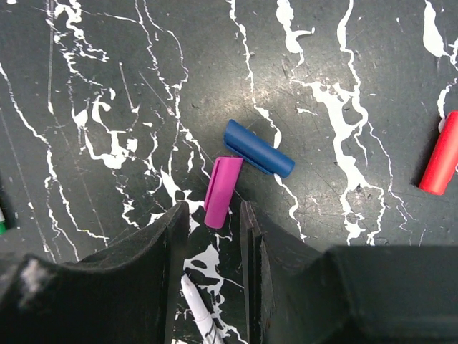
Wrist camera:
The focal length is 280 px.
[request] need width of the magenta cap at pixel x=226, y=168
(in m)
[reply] 0.015 m
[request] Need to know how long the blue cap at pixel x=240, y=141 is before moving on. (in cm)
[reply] 4.0 cm
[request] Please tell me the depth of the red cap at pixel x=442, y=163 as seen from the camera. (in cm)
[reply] 14.1 cm
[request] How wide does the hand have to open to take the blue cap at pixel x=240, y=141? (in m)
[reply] 0.015 m
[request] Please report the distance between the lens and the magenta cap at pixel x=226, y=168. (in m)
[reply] 0.150 m
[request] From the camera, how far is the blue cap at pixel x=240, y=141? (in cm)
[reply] 14.7 cm
